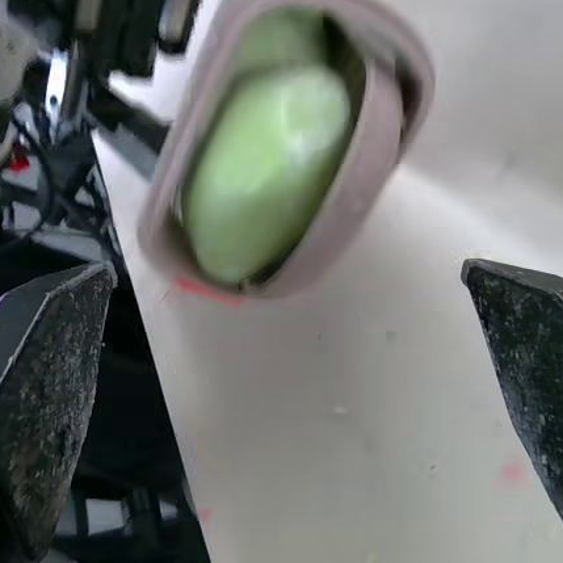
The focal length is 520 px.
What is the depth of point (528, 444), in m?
0.080
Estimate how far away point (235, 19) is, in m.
0.088
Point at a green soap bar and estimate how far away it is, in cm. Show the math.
Pixel: (260, 179)
Edges: (207, 141), (322, 199)
Apparent size = √((322 − 207)² + (199 − 141)²) = 129 px
Real size ≈ 2.5 cm
Depth = focal length × real size / apparent size = 520 × 2.5 / 129 = 10.1 cm
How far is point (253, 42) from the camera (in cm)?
9.4
